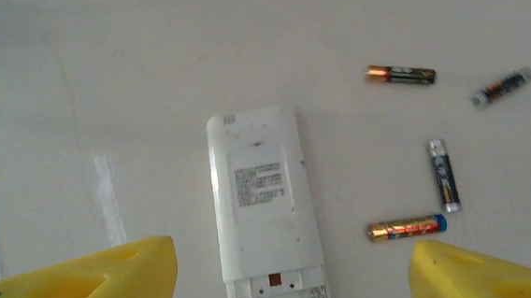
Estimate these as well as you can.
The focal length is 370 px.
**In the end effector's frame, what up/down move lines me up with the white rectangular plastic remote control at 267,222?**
down 0.06 m

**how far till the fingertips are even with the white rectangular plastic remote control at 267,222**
0.08 m

